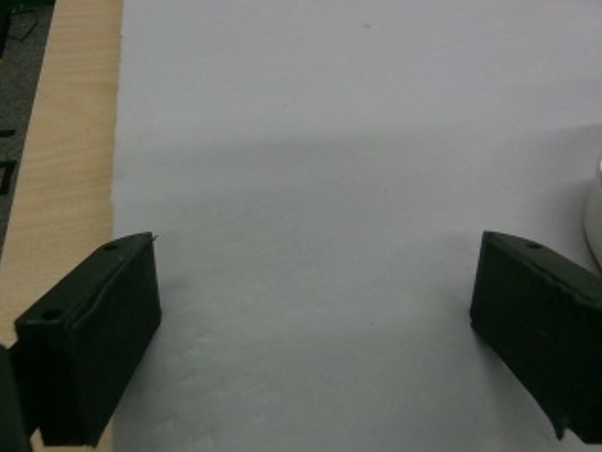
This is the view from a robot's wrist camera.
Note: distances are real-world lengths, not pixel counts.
Kindly provide the distance between the point at (x=143, y=117) and the point at (x=8, y=185). Use a full sentence.

The segment joining the point at (x=143, y=117) and the point at (x=8, y=185) has a length of 95 cm.

What's the distance between the point at (x=371, y=420) and the point at (x=125, y=119)? Use a full sentence.

The direct distance between the point at (x=371, y=420) and the point at (x=125, y=119) works out to 12 cm.

If I'm looking through this camera, how far away is the point at (x=371, y=420)? Use a full sentence.

The camera sees the point at (x=371, y=420) at a depth of 8 cm.

Could you figure out which of the point at (x=21, y=127) and the point at (x=117, y=129) is farther away? Use a full sentence.

Comparing how far the point at (x=21, y=127) and the point at (x=117, y=129) are from the camera, the farther is the point at (x=21, y=127).

Work out how far the point at (x=125, y=119) is from the camera's viewpoint. Use a full sentence.

The camera sees the point at (x=125, y=119) at a depth of 13 cm.

